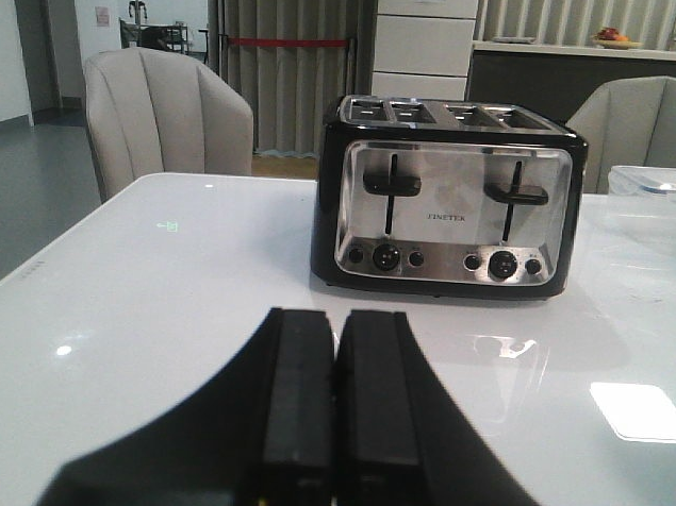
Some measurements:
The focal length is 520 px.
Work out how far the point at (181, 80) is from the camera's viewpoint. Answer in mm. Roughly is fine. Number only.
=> 1509
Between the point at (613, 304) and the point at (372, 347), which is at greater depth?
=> point at (613, 304)
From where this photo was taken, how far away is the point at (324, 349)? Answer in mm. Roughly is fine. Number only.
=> 100
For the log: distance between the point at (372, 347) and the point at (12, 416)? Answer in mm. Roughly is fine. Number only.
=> 360
